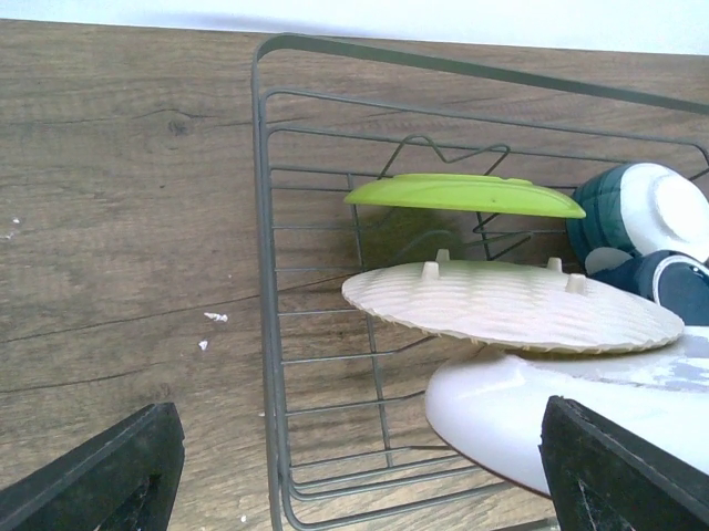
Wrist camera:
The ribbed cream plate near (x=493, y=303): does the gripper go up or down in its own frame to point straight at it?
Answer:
down
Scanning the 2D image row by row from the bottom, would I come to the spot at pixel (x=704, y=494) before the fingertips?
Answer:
yes
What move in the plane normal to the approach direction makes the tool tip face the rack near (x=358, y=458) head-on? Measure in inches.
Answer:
0.0 inches to the left, 6.3 inches down
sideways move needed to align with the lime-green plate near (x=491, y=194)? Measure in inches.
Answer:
2.6 inches to the right
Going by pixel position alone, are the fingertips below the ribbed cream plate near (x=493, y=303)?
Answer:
yes
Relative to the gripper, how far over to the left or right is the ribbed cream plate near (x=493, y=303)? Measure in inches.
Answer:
2.4 inches to the right
